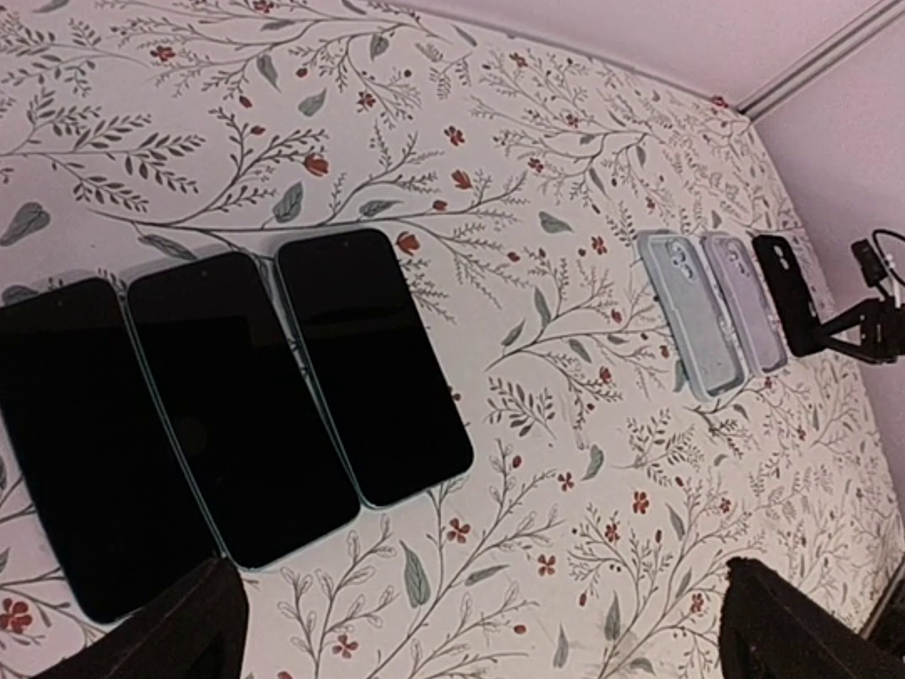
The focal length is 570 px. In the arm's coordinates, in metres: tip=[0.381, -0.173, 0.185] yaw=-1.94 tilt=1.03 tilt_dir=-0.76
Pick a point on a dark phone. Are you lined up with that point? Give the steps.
Dark phone: pixel (255, 443)
Where the gripper would land if it went straight down: (268, 577)
Offset right in the image ≈ -0.014 m
Offset up in the image ≈ 0.060 m
Image right, in the arm's axes = (cos(yaw), sin(yaw)) = (cos(-1.94), sin(-1.94)) = (-0.361, -0.933)
Image up, in the arm's axes = (-sin(yaw), cos(yaw)) = (0.933, -0.361)
Move = offset right * image right + offset up * image up = -0.014 * (-0.361, -0.933) + 0.060 * (0.933, -0.361) = (0.061, -0.009) m
New position = tip + move = (0.381, -0.173) + (0.061, -0.009) = (0.442, -0.182) m
Length of the move = sqrt(0.061^2 + (-0.009)^2) = 0.062 m
Lined up (within 0.02 m)? 0.062 >= 0.02, so no
